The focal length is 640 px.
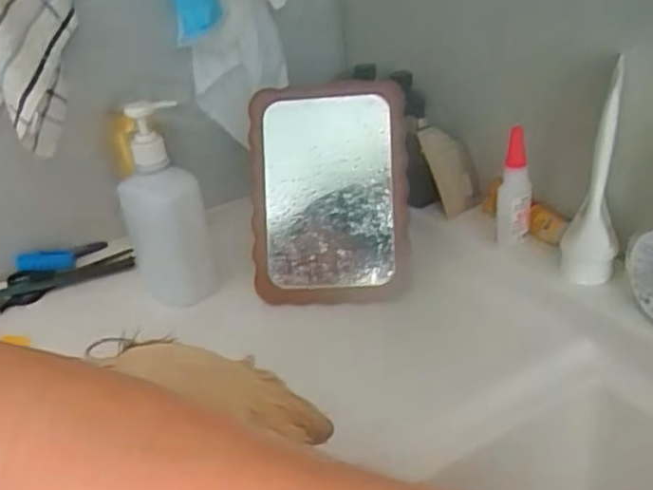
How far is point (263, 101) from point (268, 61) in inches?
6.23

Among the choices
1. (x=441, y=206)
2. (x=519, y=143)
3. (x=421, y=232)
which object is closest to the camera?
(x=519, y=143)

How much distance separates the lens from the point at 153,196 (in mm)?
624

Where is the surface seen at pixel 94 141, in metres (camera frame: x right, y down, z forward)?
(-0.250, -0.111, 0.685)

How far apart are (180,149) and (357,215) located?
227 millimetres

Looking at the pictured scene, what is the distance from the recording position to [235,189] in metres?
0.837

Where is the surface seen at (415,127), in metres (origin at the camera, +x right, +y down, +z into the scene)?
(0.093, -0.123, 0.685)

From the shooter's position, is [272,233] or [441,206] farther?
[441,206]

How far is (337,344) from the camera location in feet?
1.903

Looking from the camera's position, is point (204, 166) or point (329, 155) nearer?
point (329, 155)

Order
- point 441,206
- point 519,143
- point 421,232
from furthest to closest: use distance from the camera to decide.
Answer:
1. point 441,206
2. point 421,232
3. point 519,143

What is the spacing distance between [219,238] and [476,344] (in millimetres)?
400

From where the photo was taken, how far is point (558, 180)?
0.636 m

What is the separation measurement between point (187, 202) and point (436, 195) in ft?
0.913

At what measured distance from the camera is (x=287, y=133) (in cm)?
65.1

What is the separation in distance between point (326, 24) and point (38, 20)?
713mm

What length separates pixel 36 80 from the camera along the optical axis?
1.930 feet

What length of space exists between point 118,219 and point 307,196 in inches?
10.98

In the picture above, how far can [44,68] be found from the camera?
1.976 feet

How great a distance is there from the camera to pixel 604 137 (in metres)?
0.504

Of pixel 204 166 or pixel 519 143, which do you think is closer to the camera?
pixel 519 143

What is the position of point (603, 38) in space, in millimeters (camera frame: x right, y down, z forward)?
(218, -163, 522)

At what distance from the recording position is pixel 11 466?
7.34 inches
